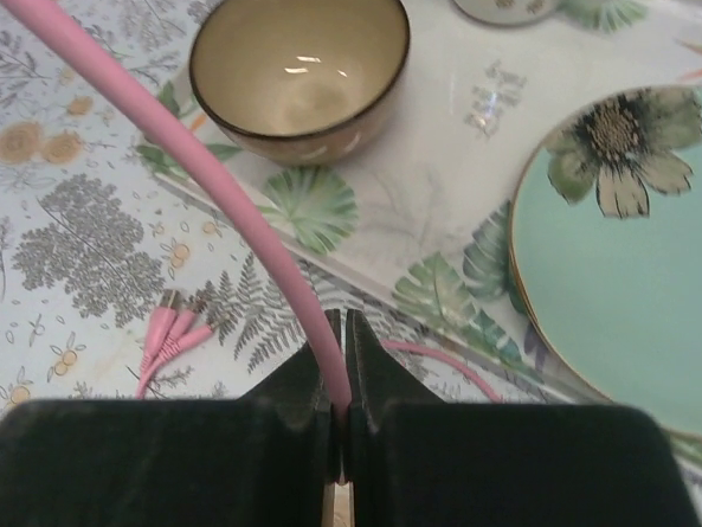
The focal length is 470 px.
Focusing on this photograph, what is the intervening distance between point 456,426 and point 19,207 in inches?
15.71

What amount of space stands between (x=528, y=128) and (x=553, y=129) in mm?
31

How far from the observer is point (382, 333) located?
0.903 ft

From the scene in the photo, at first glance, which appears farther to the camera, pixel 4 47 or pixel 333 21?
pixel 4 47

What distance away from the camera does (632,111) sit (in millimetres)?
275

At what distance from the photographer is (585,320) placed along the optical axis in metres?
0.24

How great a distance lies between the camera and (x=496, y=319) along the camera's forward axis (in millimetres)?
264

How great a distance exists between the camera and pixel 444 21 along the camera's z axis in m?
0.34

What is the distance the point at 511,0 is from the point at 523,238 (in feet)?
0.56

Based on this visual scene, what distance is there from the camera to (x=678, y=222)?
260 millimetres

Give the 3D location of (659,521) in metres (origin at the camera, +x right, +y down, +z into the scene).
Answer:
(0.019, 0.016, 0.029)

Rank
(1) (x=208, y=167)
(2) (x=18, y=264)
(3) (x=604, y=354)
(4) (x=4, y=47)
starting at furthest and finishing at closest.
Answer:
(4) (x=4, y=47)
(2) (x=18, y=264)
(3) (x=604, y=354)
(1) (x=208, y=167)

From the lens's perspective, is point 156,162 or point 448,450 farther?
point 156,162

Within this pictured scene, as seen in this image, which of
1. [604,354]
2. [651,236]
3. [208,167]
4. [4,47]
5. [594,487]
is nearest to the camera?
[594,487]

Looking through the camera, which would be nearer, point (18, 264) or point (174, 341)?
point (174, 341)

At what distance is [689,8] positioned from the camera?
12.61 inches

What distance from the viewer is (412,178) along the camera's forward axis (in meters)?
0.30

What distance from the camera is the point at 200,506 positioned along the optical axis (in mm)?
29

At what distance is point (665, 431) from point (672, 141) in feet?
0.55

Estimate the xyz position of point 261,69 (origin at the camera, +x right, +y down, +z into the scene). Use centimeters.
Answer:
(-6.1, -13.1, 31.1)

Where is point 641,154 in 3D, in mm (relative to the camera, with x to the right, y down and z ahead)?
(172, -65, 274)

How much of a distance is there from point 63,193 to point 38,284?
7.0 centimetres

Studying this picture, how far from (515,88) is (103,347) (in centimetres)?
31.9
